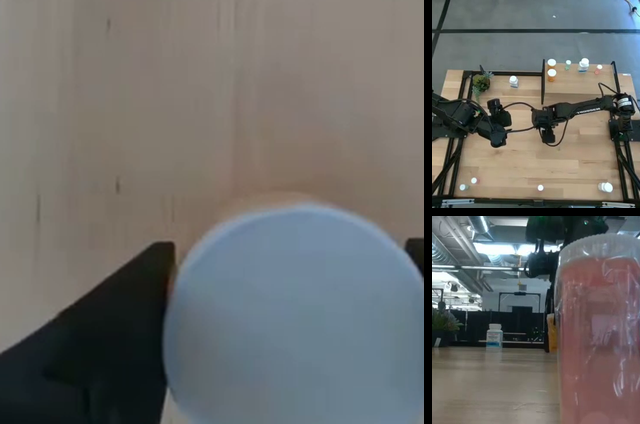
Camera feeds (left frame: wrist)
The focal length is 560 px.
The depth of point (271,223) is 9.0 centimeters.
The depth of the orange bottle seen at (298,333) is 9.2 centimeters.
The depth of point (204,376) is 9.3 centimeters.
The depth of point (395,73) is 15.9 centimeters.
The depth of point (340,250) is 9.0 centimeters.
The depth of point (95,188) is 16.9 centimeters.
